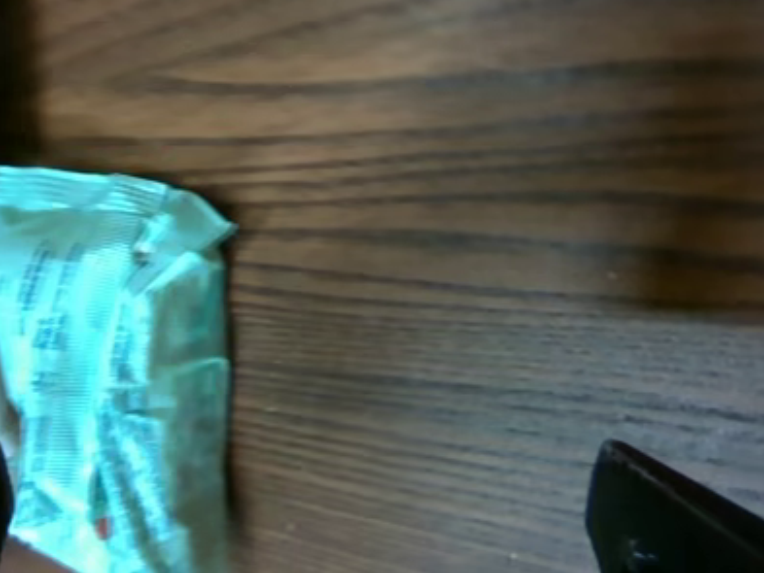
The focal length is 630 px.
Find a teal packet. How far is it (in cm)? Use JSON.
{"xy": [96, 245], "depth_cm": 14.0}
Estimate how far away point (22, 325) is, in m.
0.138
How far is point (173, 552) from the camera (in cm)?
15.6
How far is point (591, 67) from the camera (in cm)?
10.6
